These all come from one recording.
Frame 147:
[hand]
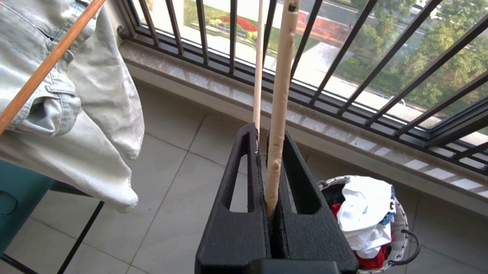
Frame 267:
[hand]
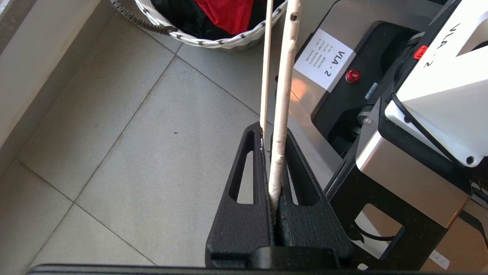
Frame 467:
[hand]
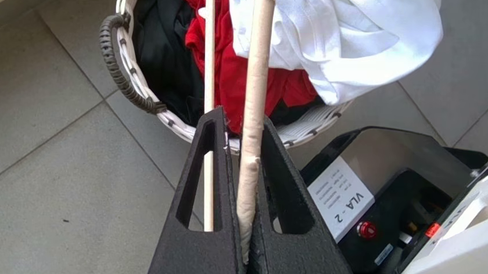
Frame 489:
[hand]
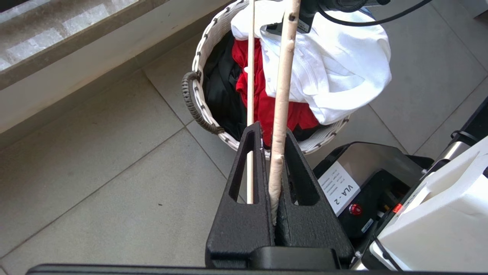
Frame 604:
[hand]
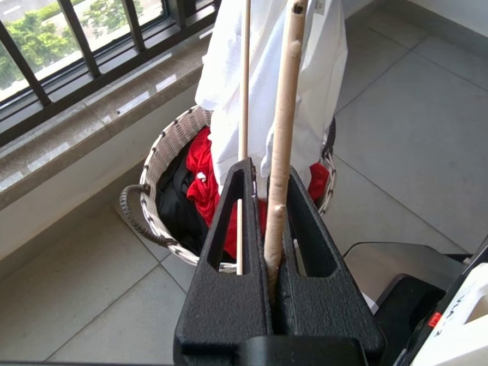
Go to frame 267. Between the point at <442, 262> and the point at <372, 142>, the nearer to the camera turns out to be the point at <372, 142>.
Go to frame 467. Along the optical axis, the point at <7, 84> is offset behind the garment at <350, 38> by 0.2 m.
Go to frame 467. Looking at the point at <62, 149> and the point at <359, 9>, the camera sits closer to the point at <359, 9>.
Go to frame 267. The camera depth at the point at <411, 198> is 0.3 m.
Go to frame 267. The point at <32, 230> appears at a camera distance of 0.8 m.
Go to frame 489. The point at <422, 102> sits 1.0 m from the camera.
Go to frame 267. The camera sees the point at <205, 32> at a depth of 0.5 m.
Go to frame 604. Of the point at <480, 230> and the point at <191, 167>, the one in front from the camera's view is the point at <191, 167>.
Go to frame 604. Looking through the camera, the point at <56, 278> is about 0.9 m away.
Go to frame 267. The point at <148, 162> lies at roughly 0.8 m from the camera.
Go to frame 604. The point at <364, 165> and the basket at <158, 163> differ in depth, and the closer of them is the basket at <158, 163>.
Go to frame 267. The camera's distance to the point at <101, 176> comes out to 0.8 m.
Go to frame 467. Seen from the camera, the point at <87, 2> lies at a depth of 0.8 m.
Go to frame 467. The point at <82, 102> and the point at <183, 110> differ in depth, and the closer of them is the point at <183, 110>.
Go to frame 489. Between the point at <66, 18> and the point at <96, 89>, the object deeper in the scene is the point at <96, 89>.
